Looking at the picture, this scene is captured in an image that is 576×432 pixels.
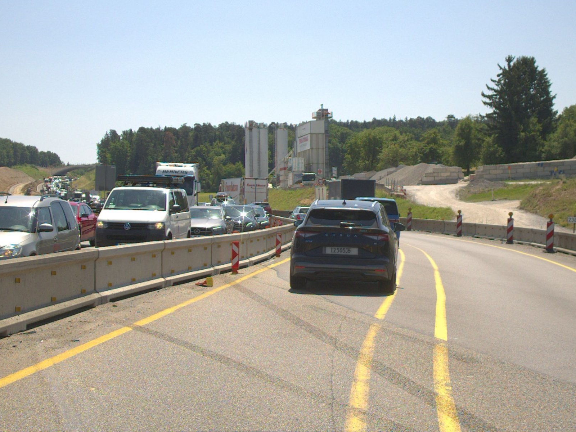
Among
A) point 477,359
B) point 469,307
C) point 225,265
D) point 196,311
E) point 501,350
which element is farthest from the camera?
point 225,265

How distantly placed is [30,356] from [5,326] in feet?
4.61

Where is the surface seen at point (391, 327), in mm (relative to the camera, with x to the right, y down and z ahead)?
(1278, 1360, 15215)

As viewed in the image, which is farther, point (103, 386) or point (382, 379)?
point (382, 379)

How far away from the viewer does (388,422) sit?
8.56m

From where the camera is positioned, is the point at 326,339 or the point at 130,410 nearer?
the point at 130,410

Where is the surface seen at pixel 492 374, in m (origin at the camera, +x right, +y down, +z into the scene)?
(1.83, 1.40, 11.06)

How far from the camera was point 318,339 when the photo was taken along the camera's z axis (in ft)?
44.7

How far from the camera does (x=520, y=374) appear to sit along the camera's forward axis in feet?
36.8

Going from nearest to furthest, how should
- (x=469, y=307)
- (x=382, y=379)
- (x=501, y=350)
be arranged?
(x=382, y=379), (x=501, y=350), (x=469, y=307)

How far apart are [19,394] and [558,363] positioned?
17.4 feet

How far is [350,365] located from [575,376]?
204cm

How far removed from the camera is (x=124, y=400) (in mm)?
9326

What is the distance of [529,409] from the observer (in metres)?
9.22

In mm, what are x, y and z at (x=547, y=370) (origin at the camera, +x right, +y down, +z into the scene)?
(2420, 1432, 11551)

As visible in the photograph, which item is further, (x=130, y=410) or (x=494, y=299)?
(x=494, y=299)

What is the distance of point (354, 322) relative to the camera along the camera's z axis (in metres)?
15.8

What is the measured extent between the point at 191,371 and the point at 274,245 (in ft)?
80.6

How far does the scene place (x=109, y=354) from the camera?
12020 millimetres

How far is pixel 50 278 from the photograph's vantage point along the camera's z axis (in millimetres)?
14910

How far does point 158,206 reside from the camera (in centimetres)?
3173

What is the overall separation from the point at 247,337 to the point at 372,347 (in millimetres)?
1595

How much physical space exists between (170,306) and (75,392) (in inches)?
304
